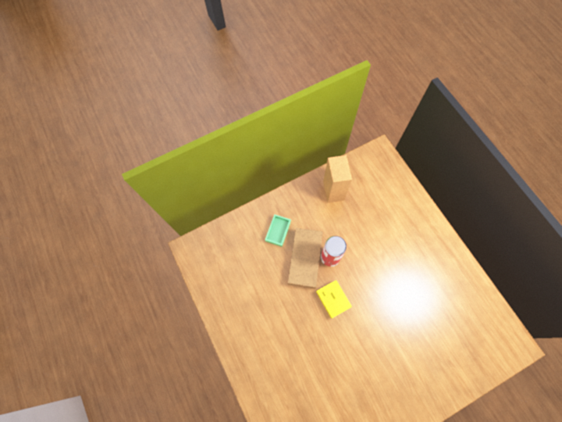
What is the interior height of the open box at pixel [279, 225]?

Approximately 0.015 metres.

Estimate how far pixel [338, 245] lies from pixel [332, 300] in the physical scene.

Approximately 0.162 metres.

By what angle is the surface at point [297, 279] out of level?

Approximately 1°.

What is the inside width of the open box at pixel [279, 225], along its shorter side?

Approximately 0.042 metres.

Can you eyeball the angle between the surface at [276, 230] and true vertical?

Approximately 89°.

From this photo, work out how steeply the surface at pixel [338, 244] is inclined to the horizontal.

Approximately 0°.

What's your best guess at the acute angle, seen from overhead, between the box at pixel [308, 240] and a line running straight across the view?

Approximately 81°.

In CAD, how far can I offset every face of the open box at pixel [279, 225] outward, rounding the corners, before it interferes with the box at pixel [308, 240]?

Approximately 0.021 metres.

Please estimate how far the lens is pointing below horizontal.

Approximately 70°.

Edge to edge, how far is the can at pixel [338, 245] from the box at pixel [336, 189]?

Approximately 0.135 metres.

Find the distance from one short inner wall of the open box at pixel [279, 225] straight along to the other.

Approximately 0.071 metres.

